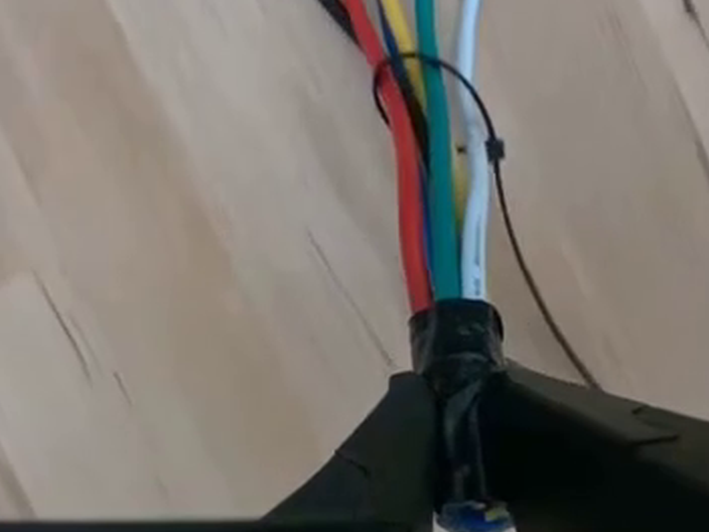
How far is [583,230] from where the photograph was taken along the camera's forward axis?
0.583ft

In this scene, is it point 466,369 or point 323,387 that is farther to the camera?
point 323,387

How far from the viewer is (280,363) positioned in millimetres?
190

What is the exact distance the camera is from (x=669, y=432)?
0.07 meters

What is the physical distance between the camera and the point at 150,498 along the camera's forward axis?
19.6 centimetres

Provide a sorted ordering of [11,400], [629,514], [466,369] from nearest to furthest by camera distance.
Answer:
[629,514], [466,369], [11,400]

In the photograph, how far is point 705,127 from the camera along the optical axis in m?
0.17

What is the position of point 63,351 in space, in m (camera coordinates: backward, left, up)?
(-0.197, 0.085, -0.025)

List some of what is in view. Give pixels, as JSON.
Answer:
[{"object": "thin dark ziptie", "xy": [494, 148]}]

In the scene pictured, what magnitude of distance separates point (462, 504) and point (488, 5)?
0.14 m

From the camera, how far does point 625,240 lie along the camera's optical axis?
17.6 cm

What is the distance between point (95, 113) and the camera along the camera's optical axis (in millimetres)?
191

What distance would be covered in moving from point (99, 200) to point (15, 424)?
72mm

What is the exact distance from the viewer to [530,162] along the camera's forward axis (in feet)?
0.58

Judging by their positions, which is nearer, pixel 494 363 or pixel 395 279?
pixel 494 363

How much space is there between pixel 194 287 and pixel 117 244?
0.03m

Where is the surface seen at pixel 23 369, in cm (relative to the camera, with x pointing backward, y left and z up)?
(-19.9, 9.7, -3.1)

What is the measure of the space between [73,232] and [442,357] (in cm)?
13.2
